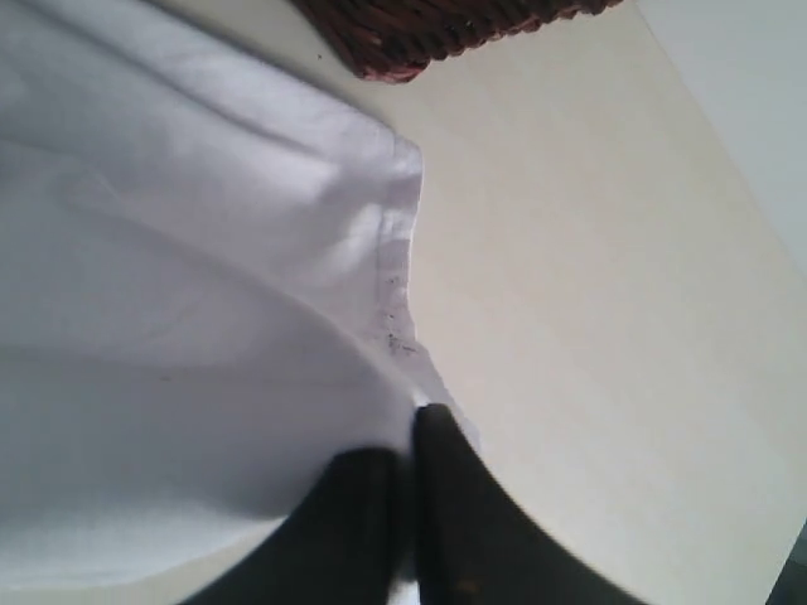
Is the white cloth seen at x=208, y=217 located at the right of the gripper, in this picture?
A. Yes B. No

B.

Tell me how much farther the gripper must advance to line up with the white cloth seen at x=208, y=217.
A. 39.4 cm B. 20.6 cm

B.

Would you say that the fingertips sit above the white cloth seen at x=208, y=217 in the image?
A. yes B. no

B.

